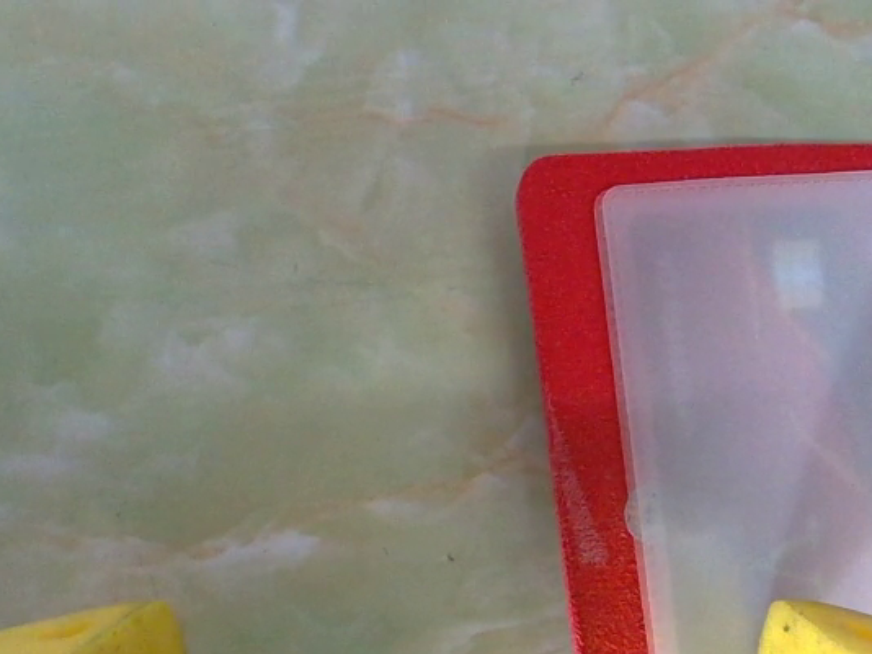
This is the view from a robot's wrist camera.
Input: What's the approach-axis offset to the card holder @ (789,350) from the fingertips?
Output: 2.7 cm
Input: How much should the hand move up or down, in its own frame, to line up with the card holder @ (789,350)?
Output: up 2.7 cm
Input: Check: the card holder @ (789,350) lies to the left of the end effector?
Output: no
